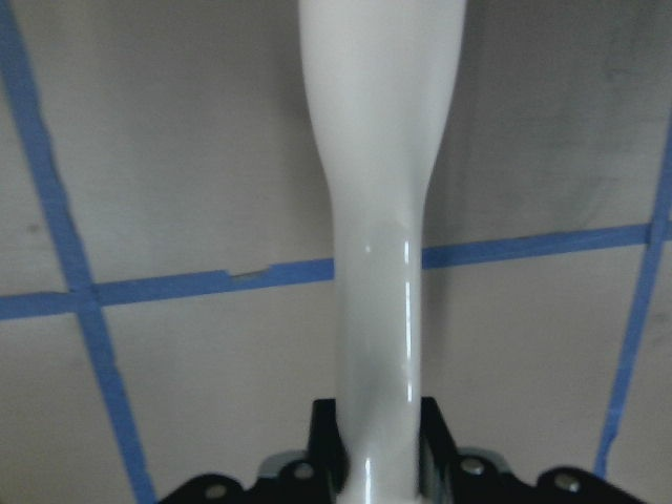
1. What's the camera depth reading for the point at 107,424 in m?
0.208 m
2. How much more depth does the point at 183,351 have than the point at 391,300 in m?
0.078 m
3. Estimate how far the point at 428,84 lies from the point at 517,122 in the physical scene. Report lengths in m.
0.087 m
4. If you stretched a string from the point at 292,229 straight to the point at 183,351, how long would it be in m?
0.069 m
